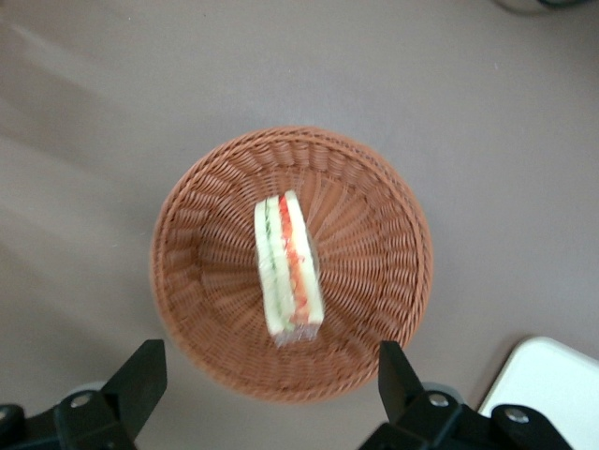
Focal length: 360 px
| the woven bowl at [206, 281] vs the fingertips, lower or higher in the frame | higher |
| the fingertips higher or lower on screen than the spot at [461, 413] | higher |
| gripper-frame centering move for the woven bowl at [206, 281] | 97 millimetres to the left; 50 millimetres down |
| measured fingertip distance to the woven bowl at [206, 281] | 276 millimetres |
